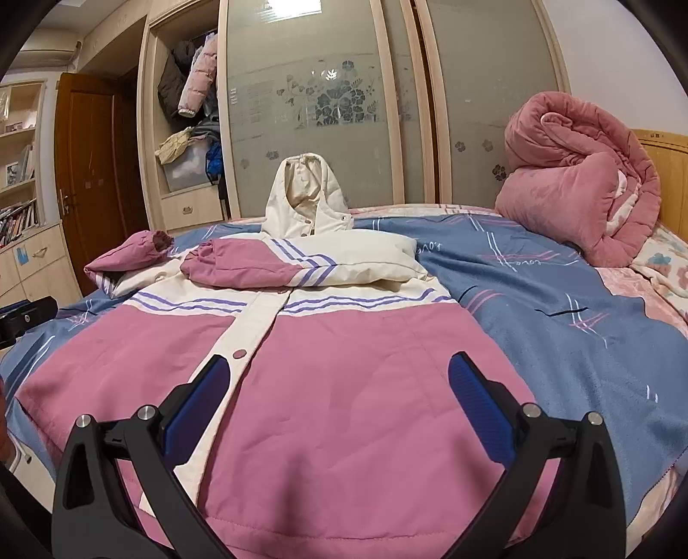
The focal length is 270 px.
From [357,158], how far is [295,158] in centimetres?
44.1

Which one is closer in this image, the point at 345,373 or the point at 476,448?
the point at 476,448

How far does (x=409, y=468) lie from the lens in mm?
127

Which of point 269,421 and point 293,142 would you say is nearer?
point 269,421

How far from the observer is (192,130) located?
3.653 feet

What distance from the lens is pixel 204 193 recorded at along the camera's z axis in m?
1.225

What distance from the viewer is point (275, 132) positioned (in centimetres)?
104.1

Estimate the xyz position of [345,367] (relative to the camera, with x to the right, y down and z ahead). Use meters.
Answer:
(0.004, 0.074, 0.218)

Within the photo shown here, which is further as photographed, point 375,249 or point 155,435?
point 375,249

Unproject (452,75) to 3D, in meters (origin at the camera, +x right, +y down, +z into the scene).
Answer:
(0.504, -0.926, 0.846)

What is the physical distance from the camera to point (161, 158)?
3.727 ft

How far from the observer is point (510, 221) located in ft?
2.449

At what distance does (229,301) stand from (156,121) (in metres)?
1.541

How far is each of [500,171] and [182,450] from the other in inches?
54.11

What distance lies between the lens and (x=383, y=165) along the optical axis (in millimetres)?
1072

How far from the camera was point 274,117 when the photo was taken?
101.0 centimetres

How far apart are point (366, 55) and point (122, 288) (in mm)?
1239

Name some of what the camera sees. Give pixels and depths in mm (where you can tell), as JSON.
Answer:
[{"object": "bed", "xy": [538, 301], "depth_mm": 301}, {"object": "rolled pink quilt", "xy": [576, 189]}]
